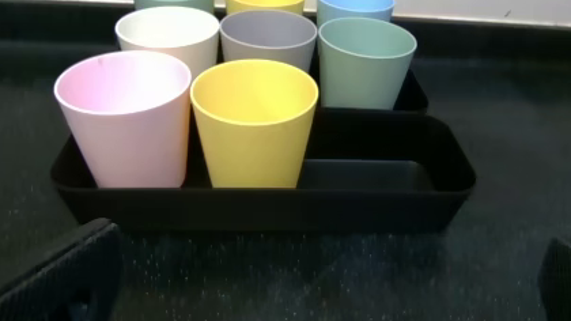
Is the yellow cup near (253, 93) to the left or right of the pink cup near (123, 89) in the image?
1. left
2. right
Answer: 2. right
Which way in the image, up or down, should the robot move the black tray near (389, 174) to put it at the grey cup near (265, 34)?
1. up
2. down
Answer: 1. up
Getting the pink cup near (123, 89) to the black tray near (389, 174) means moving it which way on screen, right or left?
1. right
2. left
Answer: 1. right
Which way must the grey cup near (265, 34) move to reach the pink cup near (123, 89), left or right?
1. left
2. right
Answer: 1. left
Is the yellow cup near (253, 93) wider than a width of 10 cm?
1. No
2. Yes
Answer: 1. No
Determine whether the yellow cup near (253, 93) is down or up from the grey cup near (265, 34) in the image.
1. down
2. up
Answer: 1. down
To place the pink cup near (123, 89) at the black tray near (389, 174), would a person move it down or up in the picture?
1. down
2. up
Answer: 1. down
